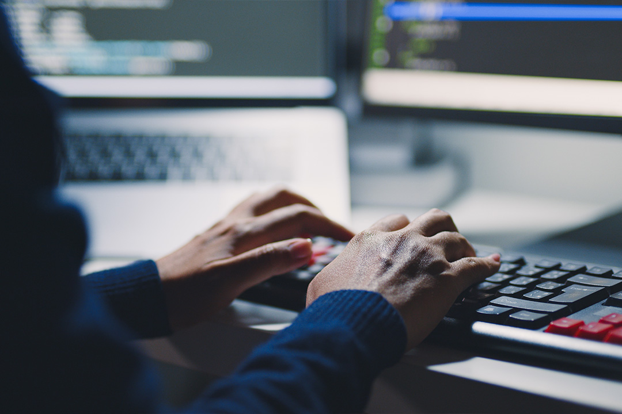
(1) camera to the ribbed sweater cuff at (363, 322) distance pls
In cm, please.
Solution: About 45.6 centimetres.
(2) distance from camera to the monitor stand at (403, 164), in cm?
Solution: About 93.2 centimetres.
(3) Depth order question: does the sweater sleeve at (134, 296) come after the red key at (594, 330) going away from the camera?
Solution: Yes.
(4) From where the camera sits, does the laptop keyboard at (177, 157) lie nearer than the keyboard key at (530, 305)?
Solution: No.
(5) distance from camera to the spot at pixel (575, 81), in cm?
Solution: About 63.8 centimetres.
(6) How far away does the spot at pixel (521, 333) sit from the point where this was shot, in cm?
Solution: About 45.7 centimetres.
